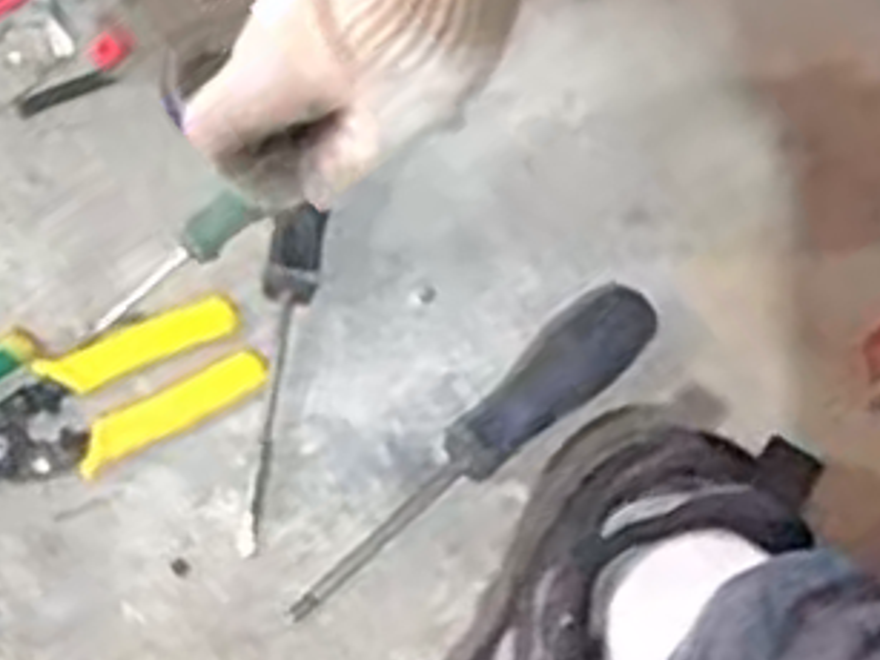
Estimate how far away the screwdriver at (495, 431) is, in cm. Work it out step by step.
Opposite edges: (302, 620), (634, 287)
Real size parallel to the image plane ≈ 19.7 cm
Size in pixels = √((634 − 302)² + (620 − 287)²) = 470 px
Focal length ≈ 1630 px
Depth = focal length × real size / size in pixels = 1630 × 19.7 / 470 = 68.3 cm
